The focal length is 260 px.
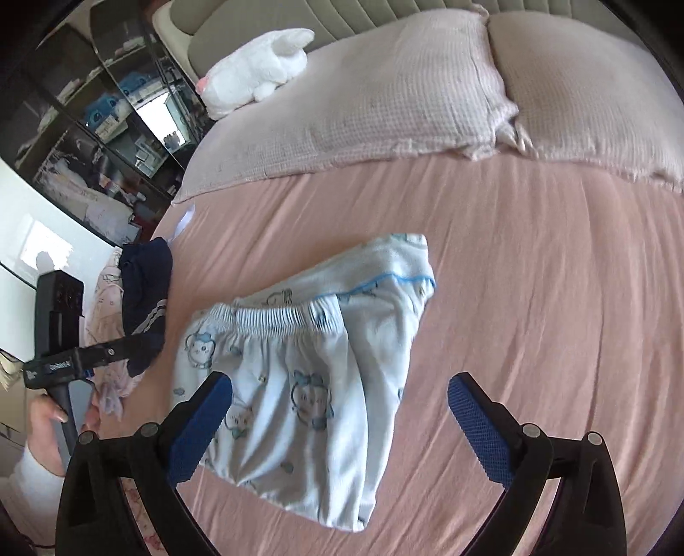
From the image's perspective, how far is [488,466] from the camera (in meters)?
0.06

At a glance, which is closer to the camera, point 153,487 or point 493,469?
point 153,487

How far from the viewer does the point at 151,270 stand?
33.5 cm

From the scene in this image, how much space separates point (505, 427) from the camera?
0.202 feet

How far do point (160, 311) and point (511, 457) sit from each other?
0.39 meters

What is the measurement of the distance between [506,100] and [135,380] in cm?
55.7

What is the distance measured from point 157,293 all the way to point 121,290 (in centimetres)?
9.8

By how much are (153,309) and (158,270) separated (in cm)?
6.4

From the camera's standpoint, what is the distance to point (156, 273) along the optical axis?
333 mm

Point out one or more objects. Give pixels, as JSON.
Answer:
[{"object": "light blue printed pants", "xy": [308, 368]}, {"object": "pink bed sheet", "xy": [535, 300]}]

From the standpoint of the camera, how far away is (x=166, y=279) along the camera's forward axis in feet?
1.09

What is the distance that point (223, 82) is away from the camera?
38.0 cm

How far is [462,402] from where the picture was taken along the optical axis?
8.7 centimetres

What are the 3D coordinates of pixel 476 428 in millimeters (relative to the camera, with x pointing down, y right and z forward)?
(46, 47, 74)

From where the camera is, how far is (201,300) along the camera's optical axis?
279 mm

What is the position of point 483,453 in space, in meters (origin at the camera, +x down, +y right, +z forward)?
(0.053, 0.048, 0.067)
